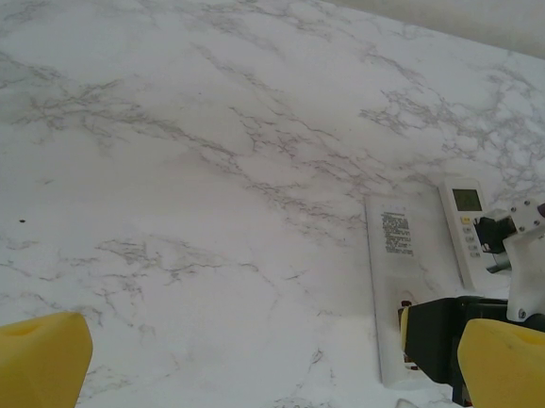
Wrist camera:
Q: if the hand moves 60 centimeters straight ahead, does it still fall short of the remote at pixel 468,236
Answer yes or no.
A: no
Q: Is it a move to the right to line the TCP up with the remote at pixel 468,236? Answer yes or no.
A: yes
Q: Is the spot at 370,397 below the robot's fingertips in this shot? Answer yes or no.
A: yes
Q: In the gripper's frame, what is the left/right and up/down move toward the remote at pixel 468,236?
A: right by 20.7 centimeters, down by 13.9 centimeters
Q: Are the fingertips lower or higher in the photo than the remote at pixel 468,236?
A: lower
